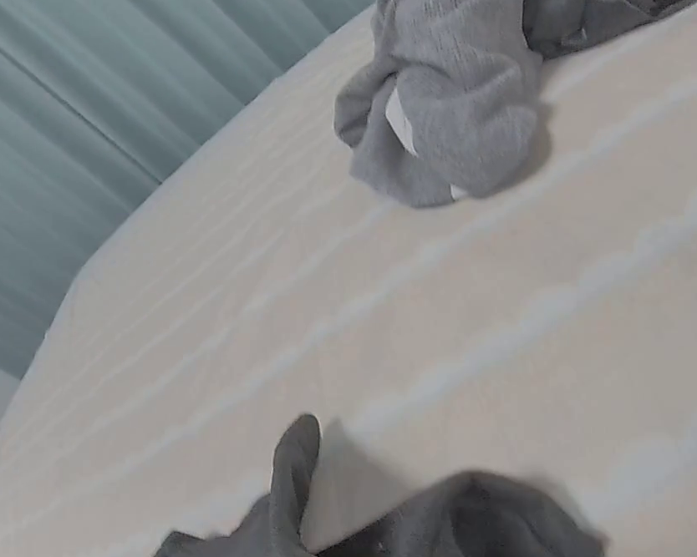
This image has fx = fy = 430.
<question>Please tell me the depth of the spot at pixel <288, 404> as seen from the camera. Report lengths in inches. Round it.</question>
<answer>9</answer>
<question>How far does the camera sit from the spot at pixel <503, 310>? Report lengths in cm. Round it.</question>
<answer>19</answer>
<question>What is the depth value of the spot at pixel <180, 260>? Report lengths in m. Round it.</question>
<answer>0.55</answer>
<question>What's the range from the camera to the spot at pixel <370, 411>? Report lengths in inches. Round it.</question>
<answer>8</answer>
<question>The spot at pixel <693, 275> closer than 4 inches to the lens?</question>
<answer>No.</answer>
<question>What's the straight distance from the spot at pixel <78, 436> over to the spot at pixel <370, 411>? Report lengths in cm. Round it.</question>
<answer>41</answer>
